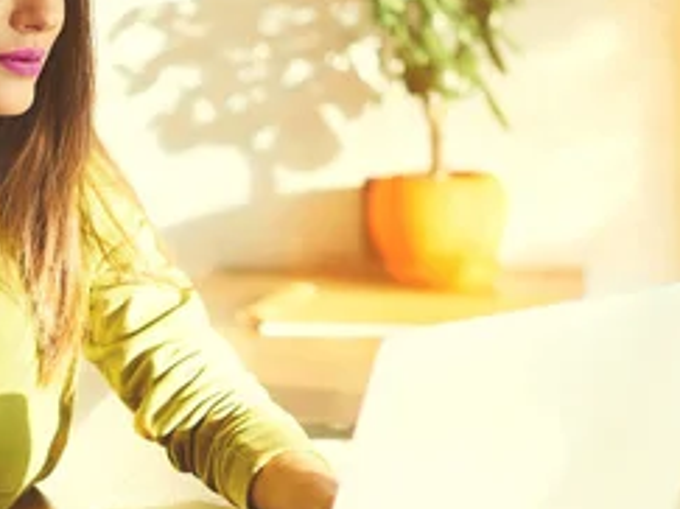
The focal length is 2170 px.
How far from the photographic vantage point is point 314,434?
7.38 ft

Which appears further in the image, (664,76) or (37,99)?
(664,76)

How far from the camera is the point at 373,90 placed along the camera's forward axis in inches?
111

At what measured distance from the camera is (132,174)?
288cm

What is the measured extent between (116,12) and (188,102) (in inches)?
5.9

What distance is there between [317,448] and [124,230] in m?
0.32

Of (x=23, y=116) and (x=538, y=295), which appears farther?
(x=538, y=295)

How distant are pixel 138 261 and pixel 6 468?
23 centimetres

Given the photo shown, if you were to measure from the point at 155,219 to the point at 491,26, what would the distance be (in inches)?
20.7

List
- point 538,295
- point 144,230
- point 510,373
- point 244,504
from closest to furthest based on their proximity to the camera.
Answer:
point 510,373
point 244,504
point 144,230
point 538,295

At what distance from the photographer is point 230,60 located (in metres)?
2.84

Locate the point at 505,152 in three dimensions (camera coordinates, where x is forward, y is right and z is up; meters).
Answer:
(2.82, 0.21, 0.13)

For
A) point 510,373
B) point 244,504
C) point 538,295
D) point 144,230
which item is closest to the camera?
point 510,373

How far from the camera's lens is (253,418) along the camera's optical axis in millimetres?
1701

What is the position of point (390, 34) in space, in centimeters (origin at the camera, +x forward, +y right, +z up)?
(265, 6, 27)

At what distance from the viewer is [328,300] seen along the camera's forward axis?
8.57ft

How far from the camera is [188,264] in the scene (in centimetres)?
288

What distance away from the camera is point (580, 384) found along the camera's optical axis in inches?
47.5

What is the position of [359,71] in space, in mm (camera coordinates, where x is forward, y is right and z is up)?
(2815, 25, 236)

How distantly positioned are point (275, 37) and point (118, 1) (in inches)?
8.3

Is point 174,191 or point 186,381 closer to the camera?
point 186,381

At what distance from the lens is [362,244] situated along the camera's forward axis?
9.35 ft
